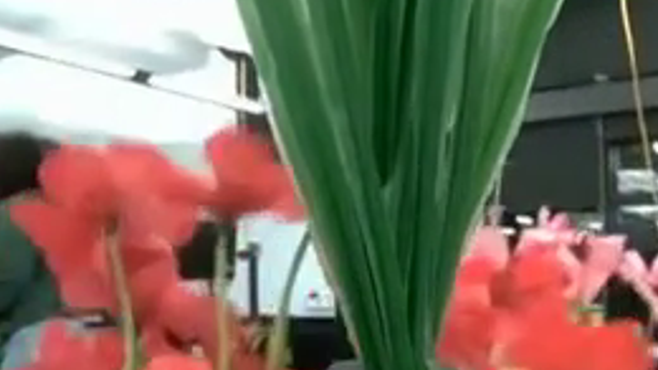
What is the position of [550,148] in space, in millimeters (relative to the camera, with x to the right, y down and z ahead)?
(1124, -178, 4212)

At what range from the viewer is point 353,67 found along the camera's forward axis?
0.086 metres

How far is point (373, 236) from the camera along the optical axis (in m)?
0.088

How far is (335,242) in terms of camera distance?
0.089 meters

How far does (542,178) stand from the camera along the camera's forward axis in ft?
13.761

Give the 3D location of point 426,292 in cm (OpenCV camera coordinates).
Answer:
(1.1, 1.2, 8.9)

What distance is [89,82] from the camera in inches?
191.93

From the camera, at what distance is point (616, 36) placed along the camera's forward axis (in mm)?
4178

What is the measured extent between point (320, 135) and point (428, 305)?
22 mm

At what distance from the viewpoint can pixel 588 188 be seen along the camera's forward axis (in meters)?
4.120

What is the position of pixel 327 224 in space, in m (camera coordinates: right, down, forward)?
(0.000, 0.004, 0.089)

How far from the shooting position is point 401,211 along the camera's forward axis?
3.48 inches

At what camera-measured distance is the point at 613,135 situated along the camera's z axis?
13.593 feet
